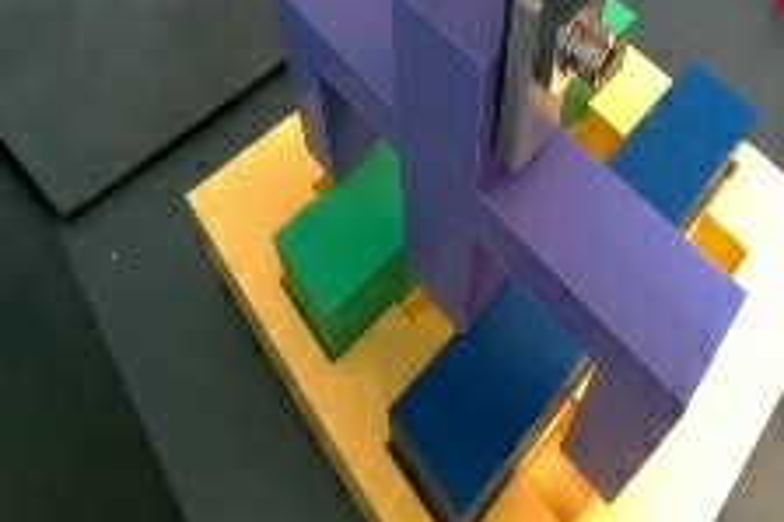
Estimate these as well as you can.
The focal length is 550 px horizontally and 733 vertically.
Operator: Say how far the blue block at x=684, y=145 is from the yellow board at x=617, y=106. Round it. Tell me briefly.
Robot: Looks like 5 centimeters.
